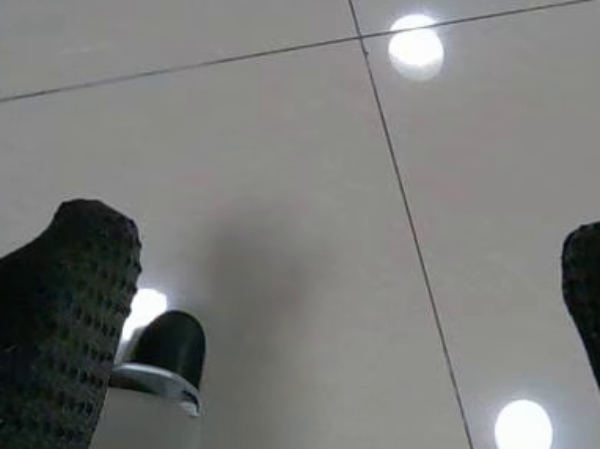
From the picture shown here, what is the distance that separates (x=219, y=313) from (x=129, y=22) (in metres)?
0.309

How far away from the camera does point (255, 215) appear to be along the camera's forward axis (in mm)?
642

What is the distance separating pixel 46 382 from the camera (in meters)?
0.069

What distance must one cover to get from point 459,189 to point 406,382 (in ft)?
0.693

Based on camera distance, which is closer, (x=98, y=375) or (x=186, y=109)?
(x=98, y=375)

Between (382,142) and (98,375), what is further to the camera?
(382,142)

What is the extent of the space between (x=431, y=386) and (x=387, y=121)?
0.283 meters

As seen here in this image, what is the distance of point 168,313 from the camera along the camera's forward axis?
0.627m

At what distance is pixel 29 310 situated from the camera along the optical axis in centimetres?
7.0

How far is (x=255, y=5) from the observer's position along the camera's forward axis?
0.660 meters

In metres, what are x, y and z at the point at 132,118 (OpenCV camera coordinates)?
(-0.168, -0.107, 0.627)

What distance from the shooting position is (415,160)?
675mm

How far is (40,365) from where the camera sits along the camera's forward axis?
2.69 inches

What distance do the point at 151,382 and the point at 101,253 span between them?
207 mm

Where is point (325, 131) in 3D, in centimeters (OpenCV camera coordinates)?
(2.7, -10.0, 66.4)

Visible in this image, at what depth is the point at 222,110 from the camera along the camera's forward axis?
2.115 ft

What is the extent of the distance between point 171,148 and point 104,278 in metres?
0.561

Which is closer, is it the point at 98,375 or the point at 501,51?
the point at 98,375

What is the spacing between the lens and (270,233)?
64.3 cm

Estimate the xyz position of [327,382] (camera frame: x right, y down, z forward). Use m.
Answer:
(0.028, 0.158, 0.645)

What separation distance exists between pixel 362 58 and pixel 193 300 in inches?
12.29
